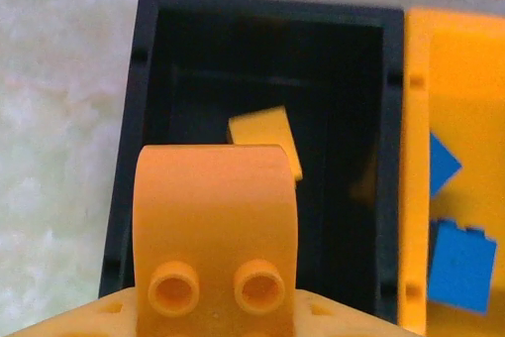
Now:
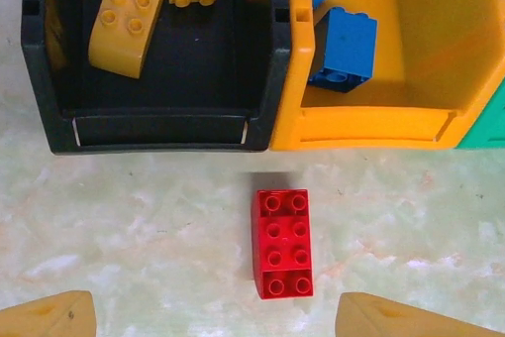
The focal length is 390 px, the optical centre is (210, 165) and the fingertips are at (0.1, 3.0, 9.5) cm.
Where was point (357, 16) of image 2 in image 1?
[472, 235]
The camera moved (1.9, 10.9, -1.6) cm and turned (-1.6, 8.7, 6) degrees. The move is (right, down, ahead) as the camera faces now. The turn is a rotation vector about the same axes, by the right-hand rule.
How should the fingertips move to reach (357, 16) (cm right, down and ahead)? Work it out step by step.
Match in image 1: (472, 235)
Lens distortion: small
Corrected for the turn = (472, 235) rotated by (1.6, -8.7, -6) degrees = (397, 196)
Parallax in y = 196 − 16 = 180 px
Pixels from centre = 196 − 165 = 31 px
Depth = (focal length × move down − pixels from centre × move ahead) ÷ parallax = (390 × 10.9 − 31 × (-1.6)) ÷ 180 = (4251 − (-49.6)) ÷ 180 = 4300.6 ÷ 180 = 23.9 cm
Right of the camera = (x − centre x) × depth ÷ focal length = (357 − 210) × 23.9 ÷ 390 = 9.0 cm
Down from the camera = (y − centre y) × depth ÷ focal length = (16 − 165) × 23.9 ÷ 390 = -9.1 cm
From the fingertips = (right, down, depth) − fingertips = (9.0, -9.1, 23.9) − (0.1, 3.0, 9.5) = (8.9, -12.1, 14.4) cm
Between the fingers? no
